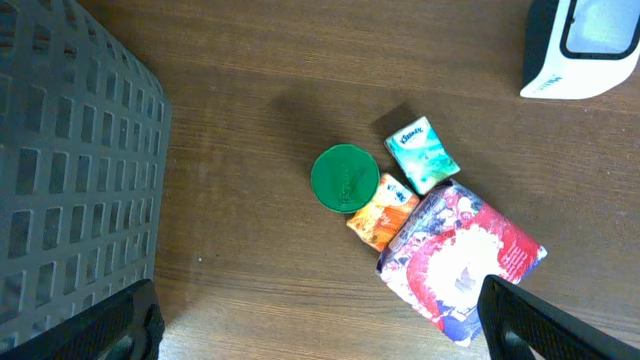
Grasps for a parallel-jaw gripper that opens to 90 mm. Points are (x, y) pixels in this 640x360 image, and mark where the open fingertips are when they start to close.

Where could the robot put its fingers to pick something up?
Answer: [[319, 146], [369, 212]]

